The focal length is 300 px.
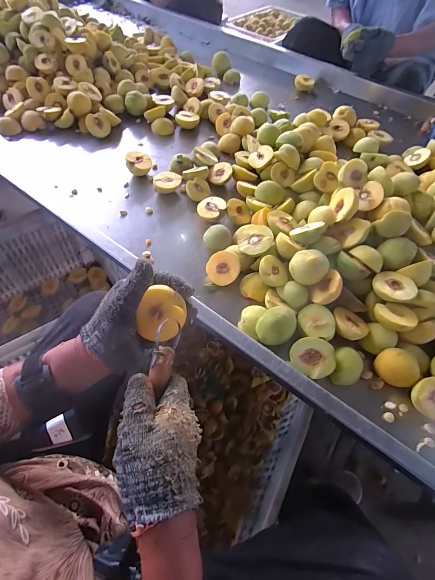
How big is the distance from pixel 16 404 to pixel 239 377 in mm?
545

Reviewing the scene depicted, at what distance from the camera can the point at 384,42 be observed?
40.81 inches

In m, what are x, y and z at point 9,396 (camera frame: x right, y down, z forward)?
(-0.211, 0.108, 0.286)

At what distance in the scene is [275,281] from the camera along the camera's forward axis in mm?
527

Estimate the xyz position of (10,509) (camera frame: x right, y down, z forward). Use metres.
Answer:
(-0.174, 0.185, 0.235)

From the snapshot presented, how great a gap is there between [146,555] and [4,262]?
0.903 meters

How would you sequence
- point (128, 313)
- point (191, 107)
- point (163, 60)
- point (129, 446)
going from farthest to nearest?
1. point (163, 60)
2. point (191, 107)
3. point (128, 313)
4. point (129, 446)

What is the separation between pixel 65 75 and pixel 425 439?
3.952 ft

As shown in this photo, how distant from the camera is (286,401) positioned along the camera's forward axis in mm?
756

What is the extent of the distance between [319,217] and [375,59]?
87.5 cm

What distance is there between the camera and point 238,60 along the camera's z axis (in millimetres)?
1236

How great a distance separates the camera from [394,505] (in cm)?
75.1

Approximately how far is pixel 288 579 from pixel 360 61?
138.8cm

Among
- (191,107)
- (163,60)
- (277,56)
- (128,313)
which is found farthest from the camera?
(277,56)

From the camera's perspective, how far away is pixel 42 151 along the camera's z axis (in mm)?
764

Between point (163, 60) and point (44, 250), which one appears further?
point (163, 60)

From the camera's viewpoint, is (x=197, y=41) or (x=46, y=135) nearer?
(x=46, y=135)

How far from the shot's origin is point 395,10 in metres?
1.138

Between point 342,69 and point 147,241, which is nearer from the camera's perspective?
point 147,241

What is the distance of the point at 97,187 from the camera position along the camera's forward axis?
690 millimetres

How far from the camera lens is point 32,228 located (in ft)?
2.740

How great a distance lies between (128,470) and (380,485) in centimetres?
87.0

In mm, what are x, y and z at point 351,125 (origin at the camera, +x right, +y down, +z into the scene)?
(378, -471, 920)
